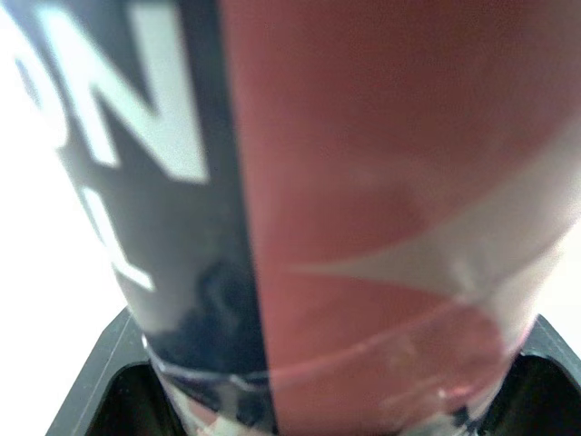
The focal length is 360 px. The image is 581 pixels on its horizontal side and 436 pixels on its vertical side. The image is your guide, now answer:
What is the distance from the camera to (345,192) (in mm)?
39

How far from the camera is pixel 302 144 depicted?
37 millimetres

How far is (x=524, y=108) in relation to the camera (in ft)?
0.128

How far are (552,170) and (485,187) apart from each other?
1.1 centimetres

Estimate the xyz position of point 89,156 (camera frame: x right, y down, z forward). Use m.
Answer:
(-0.025, -0.008, 0.044)

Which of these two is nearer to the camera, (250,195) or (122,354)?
(250,195)

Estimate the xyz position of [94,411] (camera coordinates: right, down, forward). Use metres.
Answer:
(-0.030, 0.030, 0.055)

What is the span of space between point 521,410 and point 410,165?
5.6cm

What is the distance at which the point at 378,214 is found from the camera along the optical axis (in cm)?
4.0

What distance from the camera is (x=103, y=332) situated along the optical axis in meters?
0.066

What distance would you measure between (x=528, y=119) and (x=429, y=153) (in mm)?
13

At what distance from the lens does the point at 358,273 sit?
1.71 inches

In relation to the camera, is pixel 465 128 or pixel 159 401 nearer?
pixel 465 128

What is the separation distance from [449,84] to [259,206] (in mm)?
23

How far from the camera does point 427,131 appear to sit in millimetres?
37

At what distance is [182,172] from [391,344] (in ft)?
0.120

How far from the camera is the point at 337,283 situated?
44 mm

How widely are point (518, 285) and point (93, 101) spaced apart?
64 millimetres

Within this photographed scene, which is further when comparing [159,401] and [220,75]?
[159,401]

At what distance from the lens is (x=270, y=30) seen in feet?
0.105

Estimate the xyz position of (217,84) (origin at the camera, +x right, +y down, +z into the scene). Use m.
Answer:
(-0.007, -0.013, 0.035)
